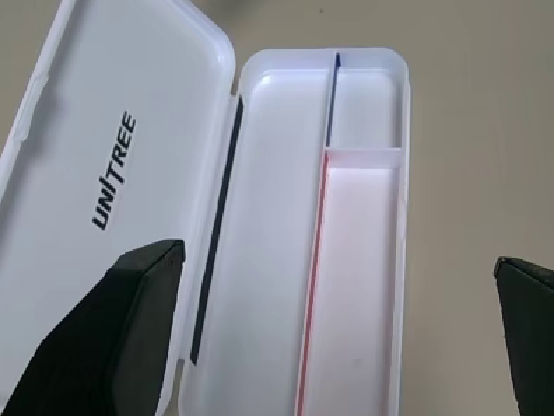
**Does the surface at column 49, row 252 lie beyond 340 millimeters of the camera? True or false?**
False.

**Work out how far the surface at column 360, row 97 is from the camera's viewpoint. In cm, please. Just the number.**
28.7

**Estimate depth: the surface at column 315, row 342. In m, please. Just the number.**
0.228

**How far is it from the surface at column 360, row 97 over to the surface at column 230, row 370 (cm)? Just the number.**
15.1

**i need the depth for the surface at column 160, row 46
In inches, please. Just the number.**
10.4

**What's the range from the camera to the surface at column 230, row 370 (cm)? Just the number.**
22.8

